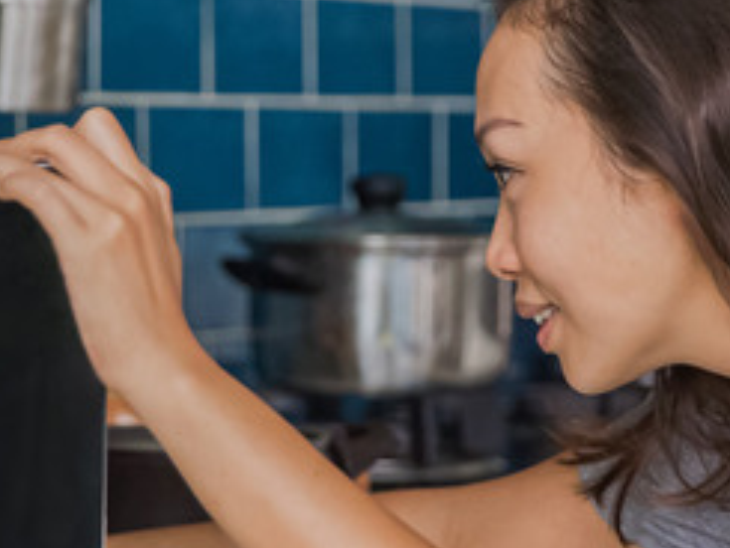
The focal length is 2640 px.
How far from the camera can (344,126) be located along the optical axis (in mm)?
2635

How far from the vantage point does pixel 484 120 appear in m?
1.24

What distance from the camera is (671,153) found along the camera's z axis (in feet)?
3.88

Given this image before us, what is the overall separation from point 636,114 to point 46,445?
302 millimetres

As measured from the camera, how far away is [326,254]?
2.21 meters

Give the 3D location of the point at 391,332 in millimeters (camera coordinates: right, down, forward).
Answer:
(23, 49, 2218)

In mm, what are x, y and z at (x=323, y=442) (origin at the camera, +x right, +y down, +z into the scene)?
(-26, 106, 1658)

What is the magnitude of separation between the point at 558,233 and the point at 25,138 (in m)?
0.25

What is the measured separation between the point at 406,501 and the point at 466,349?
2.35 feet

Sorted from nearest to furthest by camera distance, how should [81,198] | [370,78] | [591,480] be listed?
1. [81,198]
2. [591,480]
3. [370,78]

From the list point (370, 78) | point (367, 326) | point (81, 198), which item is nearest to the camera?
point (81, 198)

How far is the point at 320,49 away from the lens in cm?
259

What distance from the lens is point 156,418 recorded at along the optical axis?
3.62ft

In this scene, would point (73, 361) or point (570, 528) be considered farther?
point (570, 528)

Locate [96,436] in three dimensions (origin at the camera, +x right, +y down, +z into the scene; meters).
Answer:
(-0.12, 0.07, 1.14)

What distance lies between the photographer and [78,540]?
113 centimetres

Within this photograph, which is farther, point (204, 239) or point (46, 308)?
point (204, 239)

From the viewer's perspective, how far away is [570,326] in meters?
1.23

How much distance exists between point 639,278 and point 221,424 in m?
0.23

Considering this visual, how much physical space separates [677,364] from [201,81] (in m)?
1.04

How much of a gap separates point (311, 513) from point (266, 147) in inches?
56.6

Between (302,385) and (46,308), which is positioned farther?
(302,385)

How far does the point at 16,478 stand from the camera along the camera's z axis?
114 cm
